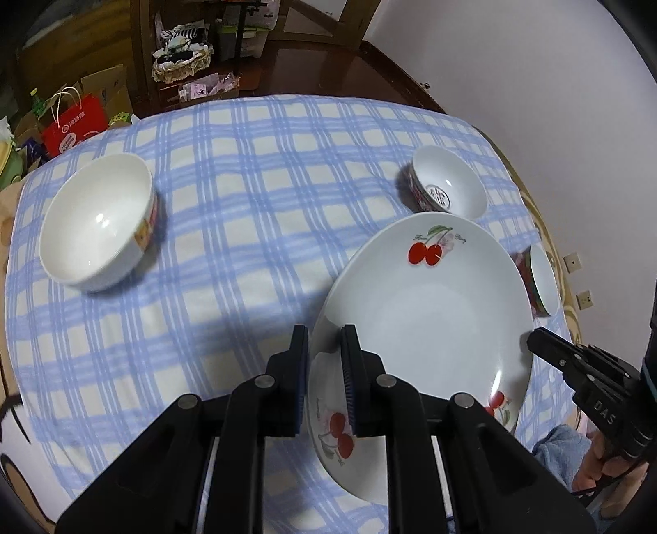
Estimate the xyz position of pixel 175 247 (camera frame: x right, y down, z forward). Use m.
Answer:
(-0.136, -0.019, 0.202)

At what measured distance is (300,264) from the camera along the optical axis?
0.22 metres

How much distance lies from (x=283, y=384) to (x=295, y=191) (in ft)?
0.70

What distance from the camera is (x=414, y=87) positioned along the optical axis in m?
1.29

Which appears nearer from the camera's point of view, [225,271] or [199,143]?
[225,271]

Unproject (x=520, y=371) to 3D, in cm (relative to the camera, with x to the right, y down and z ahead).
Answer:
(16.0, 8.5, 14.9)

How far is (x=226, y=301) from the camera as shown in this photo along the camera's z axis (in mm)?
198

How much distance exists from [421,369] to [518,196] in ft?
1.55

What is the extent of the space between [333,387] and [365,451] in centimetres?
4.6

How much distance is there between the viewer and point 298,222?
0.24 m

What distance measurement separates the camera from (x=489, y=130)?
3.278 ft

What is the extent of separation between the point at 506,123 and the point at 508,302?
1.31 m

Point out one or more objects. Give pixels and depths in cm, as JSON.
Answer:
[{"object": "checked tablecloth", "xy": [254, 197], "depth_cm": 23.6}, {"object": "cherry plate", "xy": [427, 312], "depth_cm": 15.1}]

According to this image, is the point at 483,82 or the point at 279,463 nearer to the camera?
the point at 279,463

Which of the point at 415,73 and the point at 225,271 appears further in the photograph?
the point at 415,73

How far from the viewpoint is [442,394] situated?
0.14 metres

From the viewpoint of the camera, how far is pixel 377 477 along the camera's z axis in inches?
4.24

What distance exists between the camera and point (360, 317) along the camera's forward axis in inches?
5.30
